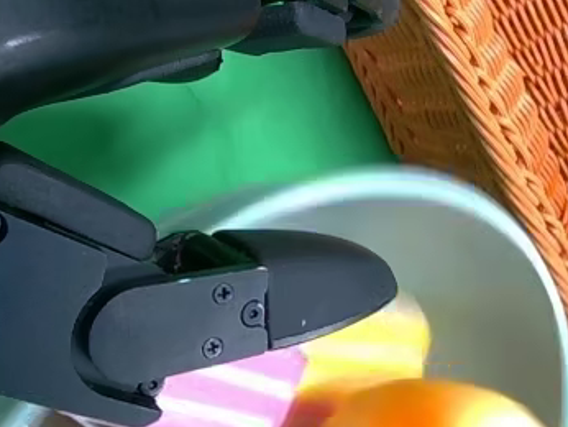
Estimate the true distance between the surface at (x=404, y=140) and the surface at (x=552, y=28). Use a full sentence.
The direct distance between the surface at (x=404, y=140) and the surface at (x=552, y=28) works out to 0.141m.
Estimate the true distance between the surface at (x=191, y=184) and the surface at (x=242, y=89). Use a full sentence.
The direct distance between the surface at (x=191, y=184) and the surface at (x=242, y=89) works out to 0.050m.
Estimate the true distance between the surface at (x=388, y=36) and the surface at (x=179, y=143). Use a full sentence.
The direct distance between the surface at (x=388, y=36) and the surface at (x=179, y=143) works out to 0.105m.
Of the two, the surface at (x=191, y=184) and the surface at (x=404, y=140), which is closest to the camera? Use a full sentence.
In the depth comparison of the surface at (x=191, y=184) and the surface at (x=404, y=140), the closer one is the surface at (x=191, y=184).
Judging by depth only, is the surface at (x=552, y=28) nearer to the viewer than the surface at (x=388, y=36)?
no
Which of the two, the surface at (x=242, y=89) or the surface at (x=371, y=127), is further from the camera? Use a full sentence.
Looking at the surface at (x=242, y=89) and the surface at (x=371, y=127), the one further back is the surface at (x=371, y=127).
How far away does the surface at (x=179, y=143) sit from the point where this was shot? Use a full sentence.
The surface at (x=179, y=143) lies at roughly 0.263m from the camera.
